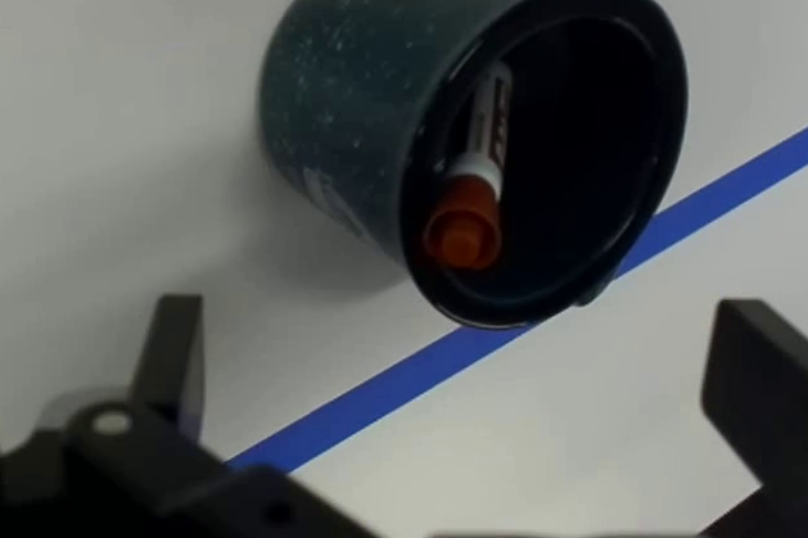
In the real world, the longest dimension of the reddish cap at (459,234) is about one inch.
